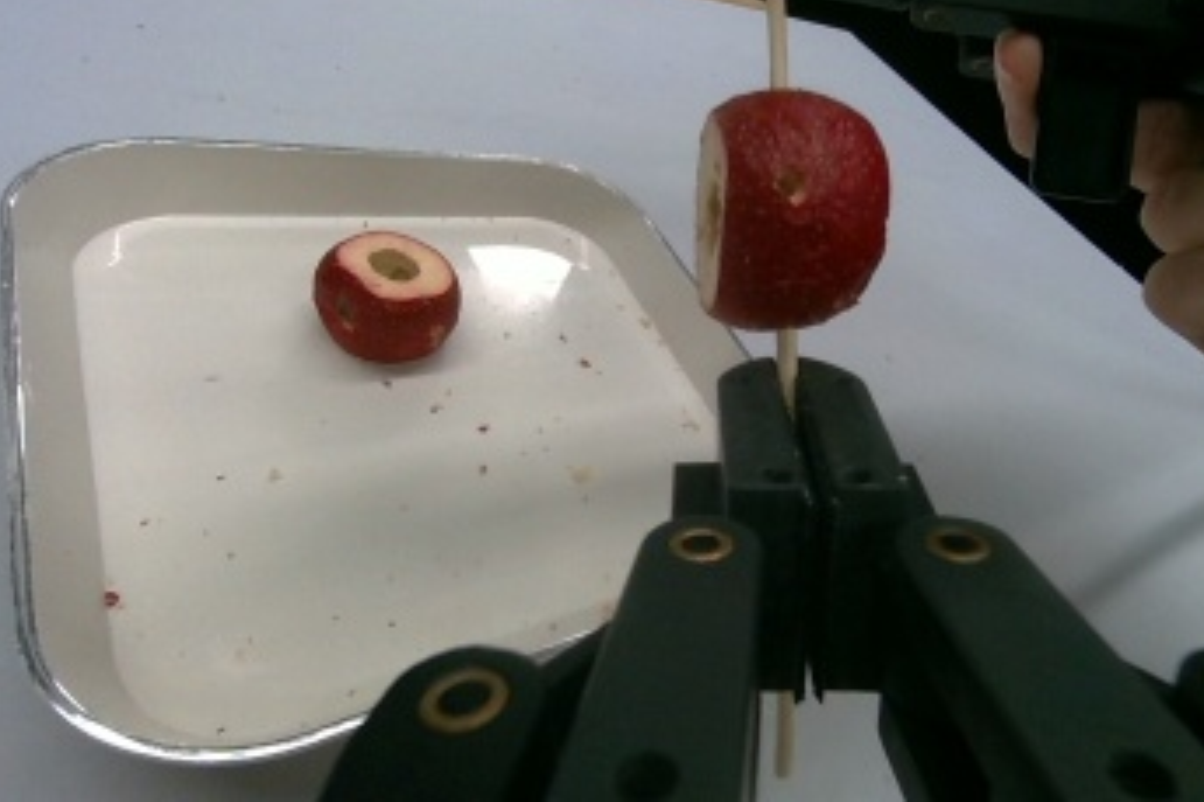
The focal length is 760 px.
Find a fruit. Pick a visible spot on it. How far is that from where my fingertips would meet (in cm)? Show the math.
Where the fingertips would meet: pixel (772, 432), depth: about 11.4 cm
Fruit: pixel (792, 166), depth: about 8.1 cm
Ahead = object depth - fingertip depth = 8.1 - 11.4 = -3.3 cm
Right of the fingertips: about -0.1 cm
Down from the fingertips: about -3.0 cm
Straight-line distance = sqrt(ahead^2 + right^2 + down^2) = sqrt((-3.3)^2 + (-0.1)^2 + (-3.0)^2) = 4.5 cm
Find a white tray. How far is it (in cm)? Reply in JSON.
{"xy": [306, 513], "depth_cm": 14.6}
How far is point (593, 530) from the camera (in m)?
0.169
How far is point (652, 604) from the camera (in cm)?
6.3
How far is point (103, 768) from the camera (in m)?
0.110
